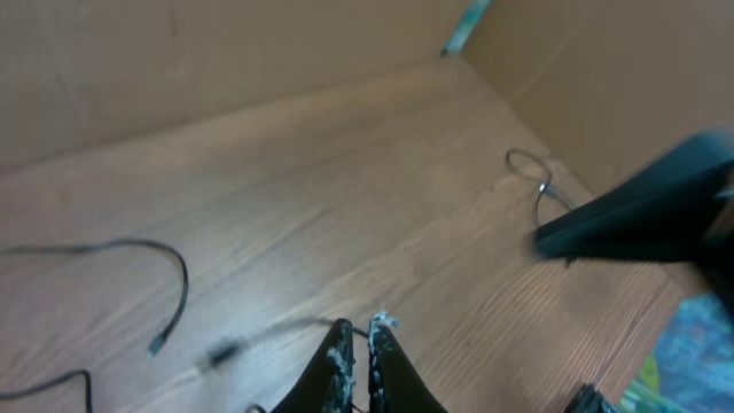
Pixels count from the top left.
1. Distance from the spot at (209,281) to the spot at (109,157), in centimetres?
That's roughly 26.0 centimetres.
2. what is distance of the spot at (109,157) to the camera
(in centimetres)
I'd say 57.8 centimetres.
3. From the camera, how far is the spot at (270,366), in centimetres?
Somewhere near 49.7 centimetres.
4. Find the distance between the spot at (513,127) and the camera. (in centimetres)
93.8 centimetres.
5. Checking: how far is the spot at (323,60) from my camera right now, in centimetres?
That's 74.0 centimetres.
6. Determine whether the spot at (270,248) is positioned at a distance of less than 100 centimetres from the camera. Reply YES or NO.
YES
